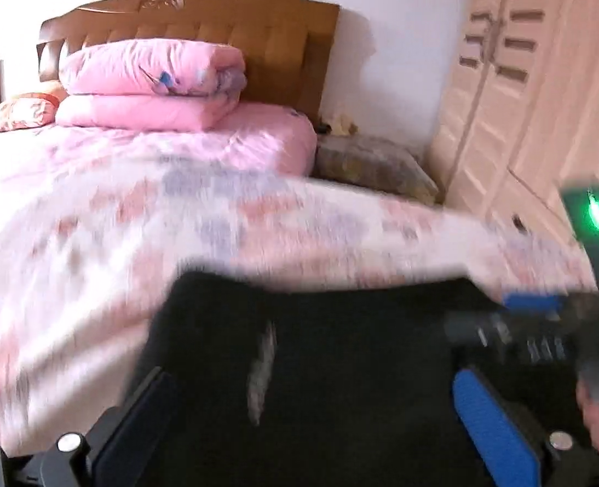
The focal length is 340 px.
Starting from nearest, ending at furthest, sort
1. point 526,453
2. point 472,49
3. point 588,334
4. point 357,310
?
1. point 526,453
2. point 588,334
3. point 357,310
4. point 472,49

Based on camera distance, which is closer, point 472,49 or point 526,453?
point 526,453

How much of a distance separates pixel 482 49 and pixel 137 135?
139.7cm

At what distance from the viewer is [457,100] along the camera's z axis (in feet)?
4.501

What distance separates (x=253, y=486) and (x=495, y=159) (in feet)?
3.962

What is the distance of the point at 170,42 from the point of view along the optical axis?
0.971m

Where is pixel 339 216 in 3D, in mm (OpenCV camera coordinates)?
(55, -37, 464)

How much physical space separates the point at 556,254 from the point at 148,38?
6.055 ft

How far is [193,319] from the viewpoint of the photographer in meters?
0.230

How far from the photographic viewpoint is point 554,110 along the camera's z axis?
0.697m

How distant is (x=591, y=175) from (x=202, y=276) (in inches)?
32.73

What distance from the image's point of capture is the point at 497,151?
39.76 inches

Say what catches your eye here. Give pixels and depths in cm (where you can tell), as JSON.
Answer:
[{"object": "wooden headboard", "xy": [263, 25], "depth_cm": 134.3}, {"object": "black pants", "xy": [345, 408], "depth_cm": 19.7}, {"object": "pale wardrobe", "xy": [592, 80]}, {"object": "floral bedspread", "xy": [44, 255], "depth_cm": 31.2}]

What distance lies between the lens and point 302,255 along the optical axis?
1.188ft

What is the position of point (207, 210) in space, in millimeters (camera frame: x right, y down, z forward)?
(-119, -44, 427)

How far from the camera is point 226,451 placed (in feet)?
0.547

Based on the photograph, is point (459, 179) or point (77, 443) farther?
point (459, 179)

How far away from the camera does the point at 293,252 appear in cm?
37.6
